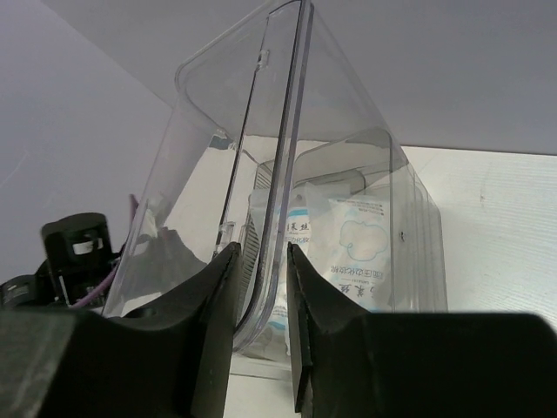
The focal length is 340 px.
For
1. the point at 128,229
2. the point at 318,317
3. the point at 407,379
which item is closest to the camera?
the point at 407,379

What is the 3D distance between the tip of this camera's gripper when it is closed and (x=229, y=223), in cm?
2.9

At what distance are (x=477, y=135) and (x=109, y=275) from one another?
0.485m

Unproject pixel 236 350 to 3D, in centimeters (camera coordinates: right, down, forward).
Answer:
(-1.6, 5.2, 12.9)

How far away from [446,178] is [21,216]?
765 millimetres

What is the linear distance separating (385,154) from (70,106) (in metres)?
0.658

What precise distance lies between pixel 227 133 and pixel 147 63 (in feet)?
1.400

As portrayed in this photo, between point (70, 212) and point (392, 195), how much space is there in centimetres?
68.2

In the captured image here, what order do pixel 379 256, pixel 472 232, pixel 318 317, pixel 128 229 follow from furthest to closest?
pixel 128 229, pixel 472 232, pixel 379 256, pixel 318 317

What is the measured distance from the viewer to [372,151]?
0.343 m

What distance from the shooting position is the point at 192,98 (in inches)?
13.01

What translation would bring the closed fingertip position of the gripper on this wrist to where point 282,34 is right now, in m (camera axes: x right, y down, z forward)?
(0.009, -0.134, 0.072)

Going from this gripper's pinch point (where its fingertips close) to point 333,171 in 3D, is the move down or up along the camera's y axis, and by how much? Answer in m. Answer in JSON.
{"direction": "up", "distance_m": 0.061}

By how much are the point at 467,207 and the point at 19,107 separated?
779 mm

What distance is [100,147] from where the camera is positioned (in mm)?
743

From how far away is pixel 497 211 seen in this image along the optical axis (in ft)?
1.313

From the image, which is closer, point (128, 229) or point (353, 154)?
point (353, 154)

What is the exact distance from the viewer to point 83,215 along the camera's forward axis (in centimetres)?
40.9

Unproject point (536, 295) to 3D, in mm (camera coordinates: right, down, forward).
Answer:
(262, 83, 343)

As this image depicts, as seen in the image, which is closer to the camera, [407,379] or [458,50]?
[407,379]

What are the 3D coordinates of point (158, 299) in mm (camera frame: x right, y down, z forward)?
(-31, 22, 88)

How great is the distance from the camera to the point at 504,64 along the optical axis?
31.6 cm

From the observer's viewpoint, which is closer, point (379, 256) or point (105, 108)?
point (379, 256)

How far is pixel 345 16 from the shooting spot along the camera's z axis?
349mm

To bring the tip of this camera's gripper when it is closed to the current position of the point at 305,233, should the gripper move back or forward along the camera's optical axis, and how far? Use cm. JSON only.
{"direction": "forward", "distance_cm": 18.3}

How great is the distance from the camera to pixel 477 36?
30.3cm

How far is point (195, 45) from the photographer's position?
0.537 m
